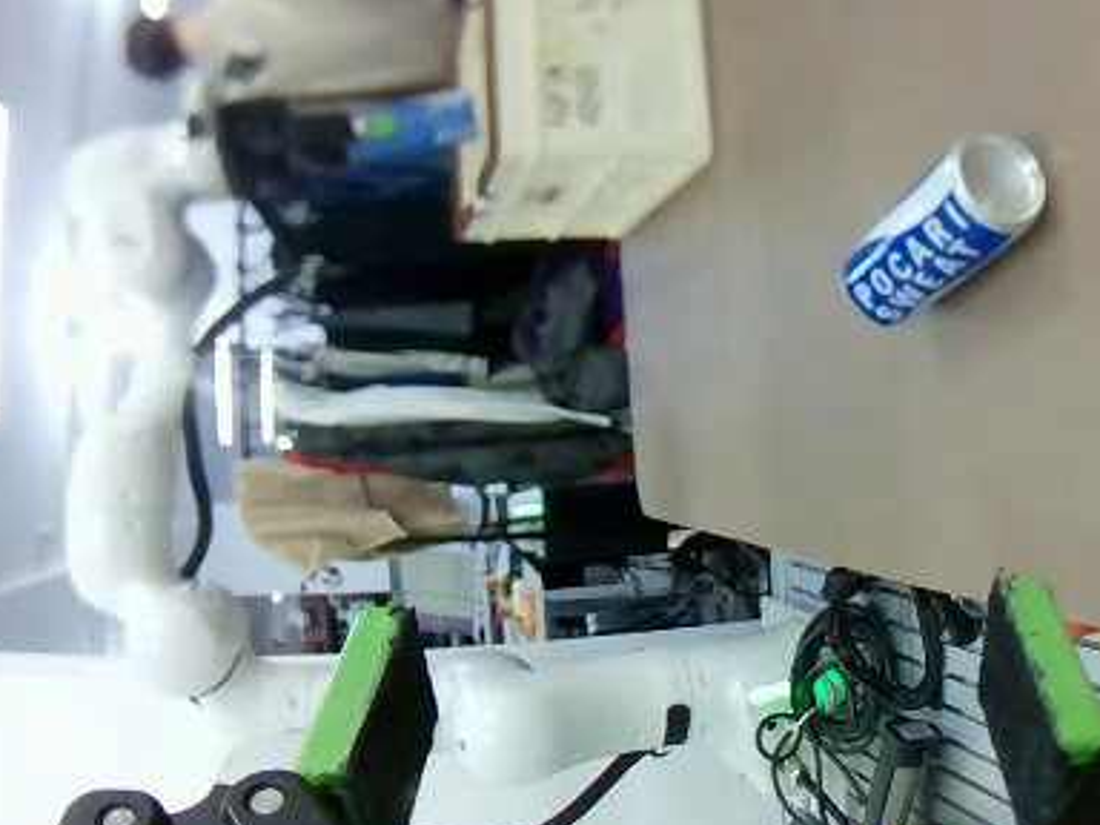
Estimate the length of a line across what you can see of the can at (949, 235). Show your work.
Real size ≈ 5.3 cm
Opposite edges: (908, 194), (983, 269)
Apparent size = √((983 - 908)² + (269 - 194)²) = 106 px
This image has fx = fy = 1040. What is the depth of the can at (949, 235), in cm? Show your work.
Distance = focal length × real size / apparent size = 1040 × 5.3 / 106 = 52.0 cm
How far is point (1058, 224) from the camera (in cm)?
47.3
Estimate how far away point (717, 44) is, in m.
0.941
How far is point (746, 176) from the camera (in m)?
0.885
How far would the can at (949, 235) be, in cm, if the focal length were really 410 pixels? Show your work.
Distance = focal length × real size / apparent size = 410 × 5.3 / 106 = 20.5 cm
